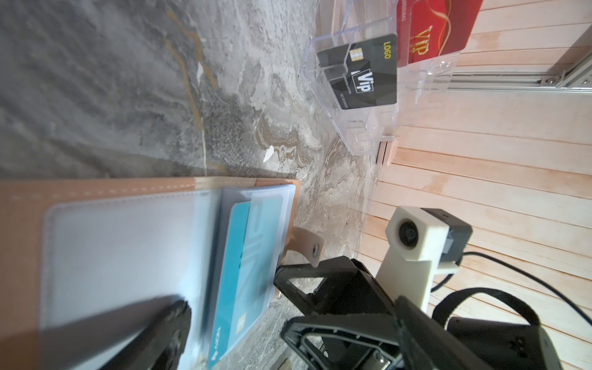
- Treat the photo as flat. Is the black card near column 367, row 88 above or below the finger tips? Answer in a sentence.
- In the photo, the black card near column 367, row 88 is above the finger tips.
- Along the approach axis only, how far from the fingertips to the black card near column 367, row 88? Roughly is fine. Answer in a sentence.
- The axial distance from the jaws to the black card near column 367, row 88 is 14 centimeters.
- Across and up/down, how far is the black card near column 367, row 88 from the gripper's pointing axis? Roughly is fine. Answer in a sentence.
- To line the gripper up with the black card near column 367, row 88 in its own frame, it should move 7 centimeters right and 8 centimeters up.
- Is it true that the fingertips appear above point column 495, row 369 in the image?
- Yes.
